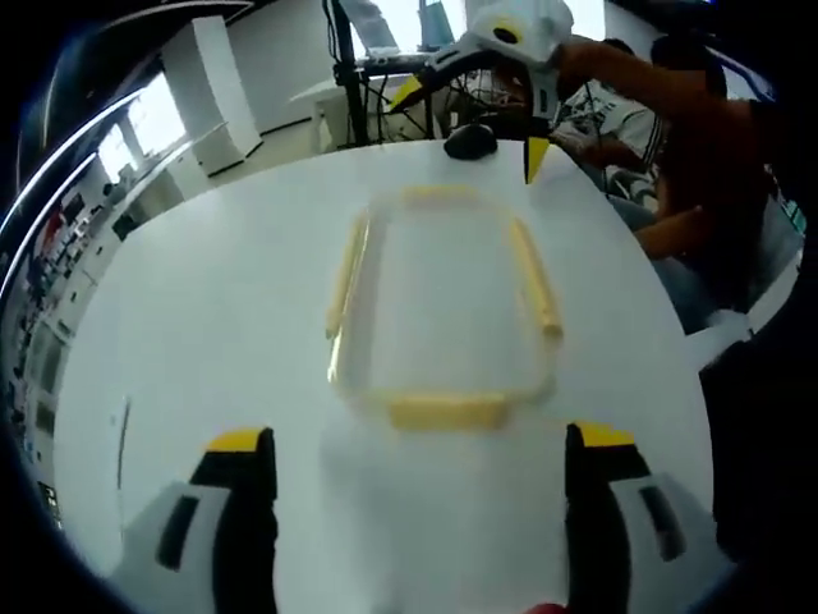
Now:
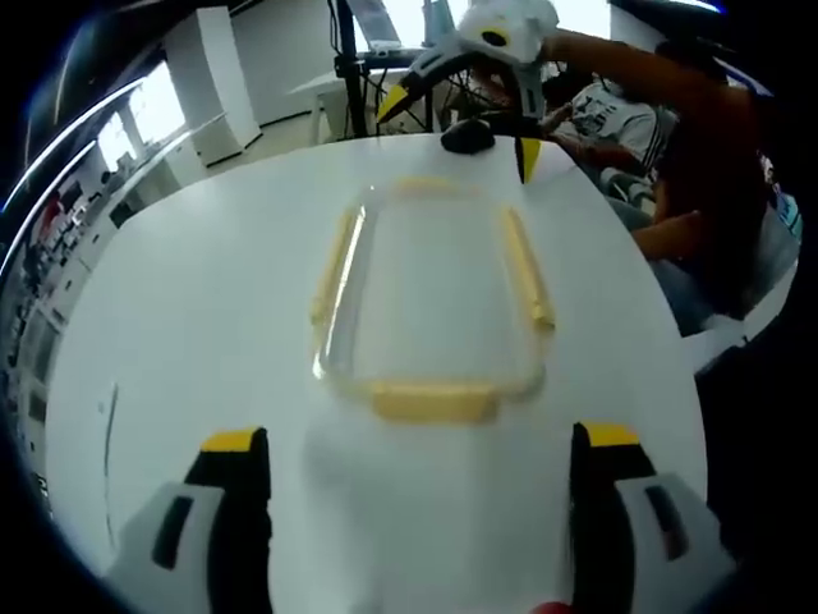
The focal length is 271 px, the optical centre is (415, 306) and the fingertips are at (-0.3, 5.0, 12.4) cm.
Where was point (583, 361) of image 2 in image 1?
[590, 366]
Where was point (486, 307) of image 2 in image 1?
[496, 316]
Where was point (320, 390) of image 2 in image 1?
[335, 401]
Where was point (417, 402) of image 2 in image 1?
[431, 411]
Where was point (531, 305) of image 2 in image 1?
[539, 313]
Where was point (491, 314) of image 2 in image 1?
[501, 323]
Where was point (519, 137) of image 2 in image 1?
[528, 139]
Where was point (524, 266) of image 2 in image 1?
[532, 274]
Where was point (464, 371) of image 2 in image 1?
[477, 380]
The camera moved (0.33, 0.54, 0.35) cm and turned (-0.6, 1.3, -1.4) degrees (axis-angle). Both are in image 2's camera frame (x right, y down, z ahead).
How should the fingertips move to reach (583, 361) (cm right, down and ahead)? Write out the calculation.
In image 1: (590, 366)
Lens distortion: too large to triangulate
Depth ~ 15.3 cm
Right of the camera ~ 11.3 cm
Down from the camera ~ 3.7 cm
Offset = (right, down, depth) - fingertips = (11.3, 3.7, 15.3) - (-0.3, 5.0, 12.4) = (11.6, -1.3, 2.9) cm
Is that point where the fingertips would close? no
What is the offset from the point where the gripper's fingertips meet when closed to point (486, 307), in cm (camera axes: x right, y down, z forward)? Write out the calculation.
In image 1: (496, 316)
Lens distortion: small
Without the rotation = (496, 316) rotated by (0.6, -1.3, 1.4) degrees = (489, 315)
Shift in y = 315 - 307 = 8 px, too small to triangulate
Depth ~ 18.2 cm
Right of the camera = (x - centre x) * depth / focal length = (486 - 415) * 18.2 / 271 = 4.8 cm
Down from the camera = (y - centre y) * depth / focal length = (307 - 306) * 18.2 / 271 = 0.1 cm
Offset = (right, down, depth) - fingertips = (4.8, 0.1, 18.2) - (-0.3, 5.0, 12.4) = (5.1, -4.9, 5.8) cm
Is that point where the fingertips would close? no
